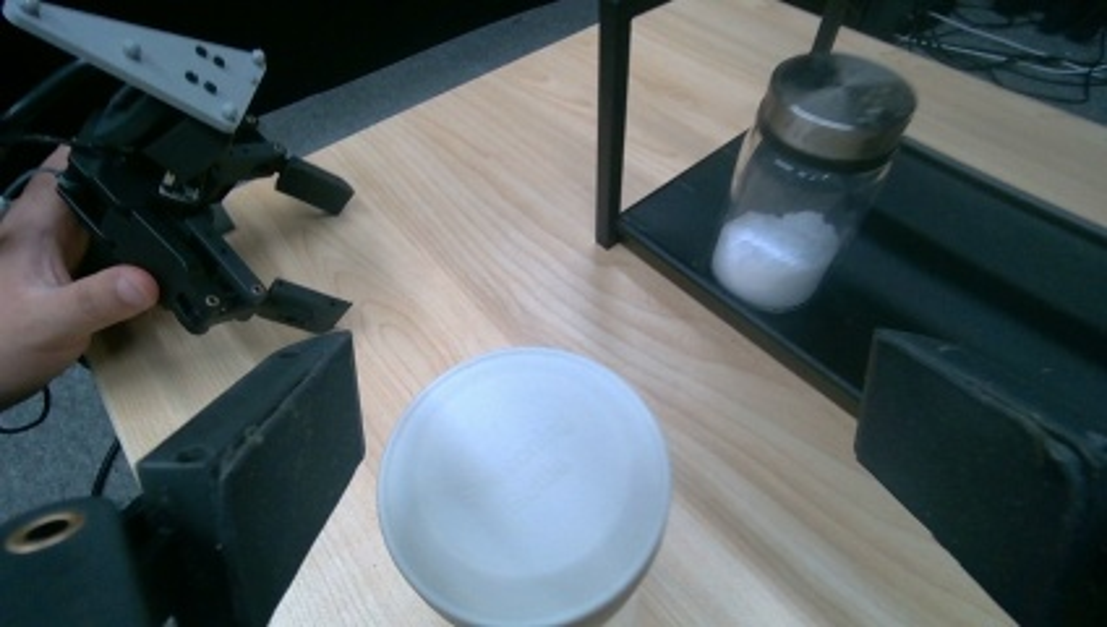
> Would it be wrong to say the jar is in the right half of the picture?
No.
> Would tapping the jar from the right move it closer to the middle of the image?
Yes.
